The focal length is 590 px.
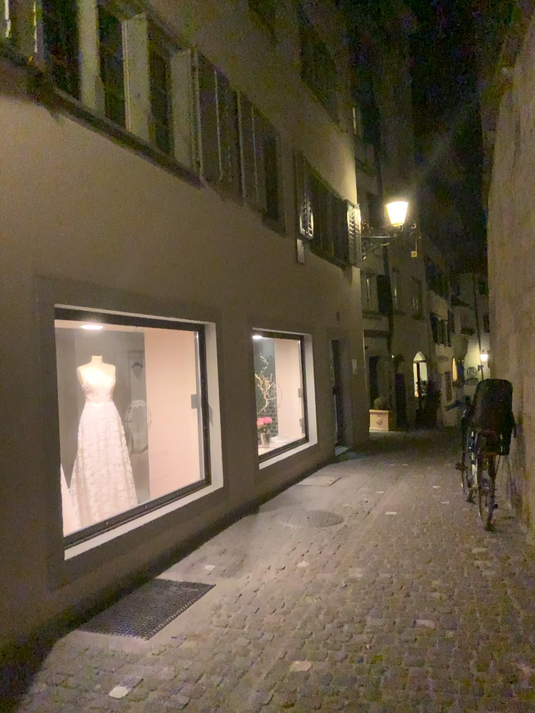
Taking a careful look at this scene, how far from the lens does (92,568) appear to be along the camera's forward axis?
4125mm

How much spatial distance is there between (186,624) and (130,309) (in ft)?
7.76

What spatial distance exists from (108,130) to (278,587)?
143 inches

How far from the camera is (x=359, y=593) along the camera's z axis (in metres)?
3.87

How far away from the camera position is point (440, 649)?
307 cm

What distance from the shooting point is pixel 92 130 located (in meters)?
4.40

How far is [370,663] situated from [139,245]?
3.50 metres

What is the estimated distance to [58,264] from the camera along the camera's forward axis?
3963mm

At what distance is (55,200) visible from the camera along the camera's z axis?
3.97 metres

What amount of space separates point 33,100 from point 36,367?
173cm

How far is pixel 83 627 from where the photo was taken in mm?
3662

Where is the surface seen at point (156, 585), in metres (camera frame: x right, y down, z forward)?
(-0.80, 1.71, 4.30)

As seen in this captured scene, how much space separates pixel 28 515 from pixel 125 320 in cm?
173

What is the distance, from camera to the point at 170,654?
327 cm

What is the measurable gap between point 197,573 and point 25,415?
180 centimetres

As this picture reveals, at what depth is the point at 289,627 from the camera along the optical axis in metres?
3.48

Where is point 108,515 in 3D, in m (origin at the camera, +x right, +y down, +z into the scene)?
(-1.23, 1.30, 4.62)

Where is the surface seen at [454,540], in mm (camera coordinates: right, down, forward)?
(1543, 1574, 4867)
